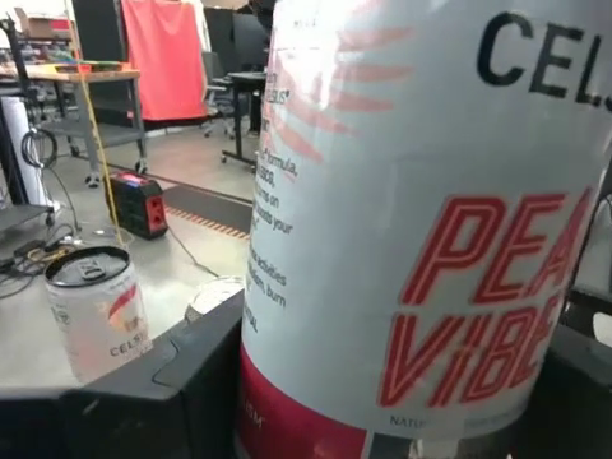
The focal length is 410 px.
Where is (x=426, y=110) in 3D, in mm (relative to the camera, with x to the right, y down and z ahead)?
(15, -15, 50)

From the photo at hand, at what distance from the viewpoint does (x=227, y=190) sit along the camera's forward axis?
12.637 feet

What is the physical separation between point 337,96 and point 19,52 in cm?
344.7

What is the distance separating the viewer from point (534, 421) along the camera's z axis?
73 millimetres

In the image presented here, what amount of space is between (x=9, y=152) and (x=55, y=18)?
3073 mm

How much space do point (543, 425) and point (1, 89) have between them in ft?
11.25

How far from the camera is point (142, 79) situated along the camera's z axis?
5.13m

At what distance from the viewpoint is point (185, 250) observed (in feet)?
9.28

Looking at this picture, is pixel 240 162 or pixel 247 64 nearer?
pixel 247 64

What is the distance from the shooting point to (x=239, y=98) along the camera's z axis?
4.41m

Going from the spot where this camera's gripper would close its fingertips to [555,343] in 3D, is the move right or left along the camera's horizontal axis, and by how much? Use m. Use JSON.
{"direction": "right", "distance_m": 0.028}

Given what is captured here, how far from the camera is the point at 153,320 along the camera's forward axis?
213.1 cm

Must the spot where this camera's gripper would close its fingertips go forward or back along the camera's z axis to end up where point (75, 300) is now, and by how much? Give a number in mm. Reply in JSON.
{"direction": "forward", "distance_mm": 163}

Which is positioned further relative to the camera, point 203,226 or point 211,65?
point 211,65

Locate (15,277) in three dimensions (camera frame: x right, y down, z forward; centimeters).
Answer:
(-168.3, 27.8, 246.7)

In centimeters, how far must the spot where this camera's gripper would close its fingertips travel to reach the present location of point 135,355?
25.6

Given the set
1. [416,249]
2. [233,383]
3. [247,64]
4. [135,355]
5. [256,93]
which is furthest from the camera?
[256,93]

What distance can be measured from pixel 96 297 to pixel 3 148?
3.31m

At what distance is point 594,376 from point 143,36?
581.1cm

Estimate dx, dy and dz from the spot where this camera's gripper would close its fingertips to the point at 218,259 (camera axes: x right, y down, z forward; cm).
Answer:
(-58.1, 17.5, 261.9)

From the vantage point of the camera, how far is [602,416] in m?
0.06

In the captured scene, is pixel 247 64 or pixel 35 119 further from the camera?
pixel 247 64

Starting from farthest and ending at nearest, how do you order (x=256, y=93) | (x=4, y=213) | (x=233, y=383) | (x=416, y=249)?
(x=256, y=93), (x=4, y=213), (x=233, y=383), (x=416, y=249)

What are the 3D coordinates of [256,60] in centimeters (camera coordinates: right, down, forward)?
(-47.6, -165.9, 408.8)

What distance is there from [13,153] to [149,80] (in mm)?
2643

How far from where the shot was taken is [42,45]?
4.89 meters

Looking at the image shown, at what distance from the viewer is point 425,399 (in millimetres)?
59
